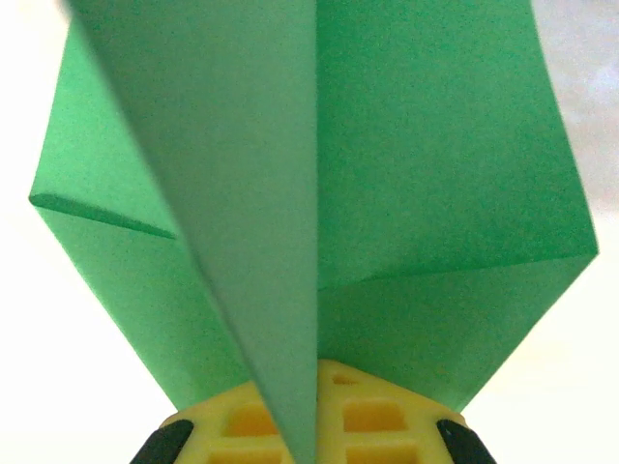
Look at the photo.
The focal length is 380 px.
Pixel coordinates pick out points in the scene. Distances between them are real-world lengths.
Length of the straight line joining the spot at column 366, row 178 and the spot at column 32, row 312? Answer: 5 in
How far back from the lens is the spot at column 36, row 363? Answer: 6 in
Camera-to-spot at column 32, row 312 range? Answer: 5 in
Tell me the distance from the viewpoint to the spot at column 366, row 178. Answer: 3 in
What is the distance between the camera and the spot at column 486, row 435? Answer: 5 in
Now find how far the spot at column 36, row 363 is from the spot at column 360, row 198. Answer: 6 in
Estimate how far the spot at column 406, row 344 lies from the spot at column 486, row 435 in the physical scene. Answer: 3 in
